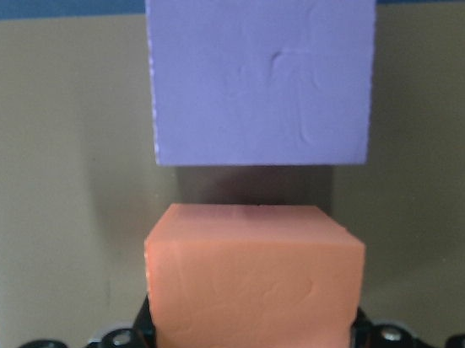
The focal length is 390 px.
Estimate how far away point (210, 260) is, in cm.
11.1
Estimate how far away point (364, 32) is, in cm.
10.6
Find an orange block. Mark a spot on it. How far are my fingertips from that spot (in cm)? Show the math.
Where the fingertips would meet: at (245, 296), depth: about 15.9 cm
Orange block: at (254, 286), depth: about 11.2 cm
Ahead = object depth - fingertip depth = 11.2 - 15.9 = -4.7 cm
Right of the fingertips: about -0.1 cm
Down from the fingertips: about -1.4 cm
Straight-line distance = sqrt(ahead^2 + right^2 + down^2) = sqrt((-4.7)^2 + (-0.1)^2 + (-1.4)^2) = 4.9 cm
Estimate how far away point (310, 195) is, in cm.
17.7
